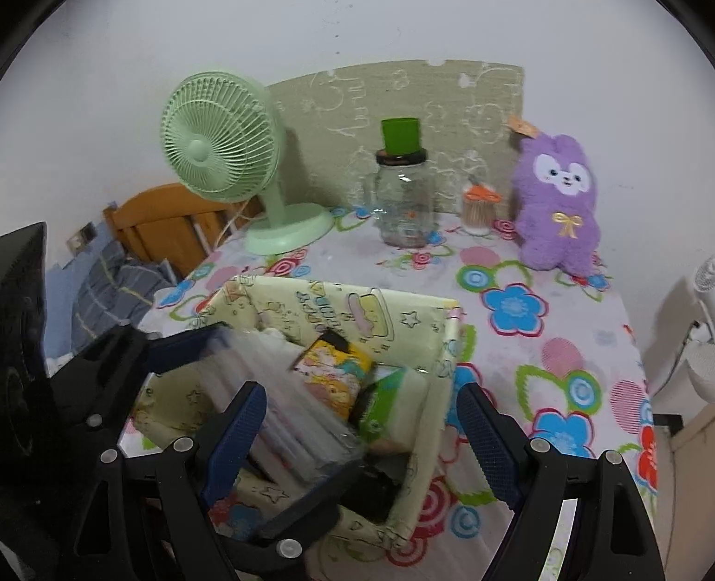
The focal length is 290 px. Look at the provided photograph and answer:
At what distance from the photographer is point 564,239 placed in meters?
0.302

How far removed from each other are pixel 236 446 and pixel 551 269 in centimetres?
41.8

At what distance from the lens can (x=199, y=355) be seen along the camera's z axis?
0.142 m

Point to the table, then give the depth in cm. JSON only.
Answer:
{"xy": [563, 336], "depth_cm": 25.2}

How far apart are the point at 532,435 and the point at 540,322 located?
0.453 ft

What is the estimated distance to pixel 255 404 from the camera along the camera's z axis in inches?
3.90

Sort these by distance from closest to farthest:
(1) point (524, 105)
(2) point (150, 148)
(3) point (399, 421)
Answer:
1. (3) point (399, 421)
2. (1) point (524, 105)
3. (2) point (150, 148)

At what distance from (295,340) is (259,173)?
24.8 centimetres

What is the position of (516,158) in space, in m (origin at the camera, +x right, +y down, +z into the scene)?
(0.263, -0.227, 0.388)

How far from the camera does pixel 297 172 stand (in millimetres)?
563

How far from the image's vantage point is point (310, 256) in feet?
1.459

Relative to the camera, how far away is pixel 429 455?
0.111 meters

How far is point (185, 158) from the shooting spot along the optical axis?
33.1 cm

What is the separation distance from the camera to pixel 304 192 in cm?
59.0

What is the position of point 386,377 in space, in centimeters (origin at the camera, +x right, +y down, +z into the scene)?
(1.9, 5.8, 18.3)

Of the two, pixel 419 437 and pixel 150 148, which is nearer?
pixel 419 437

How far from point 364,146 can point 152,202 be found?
73.8cm

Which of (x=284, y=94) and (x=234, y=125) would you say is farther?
(x=284, y=94)
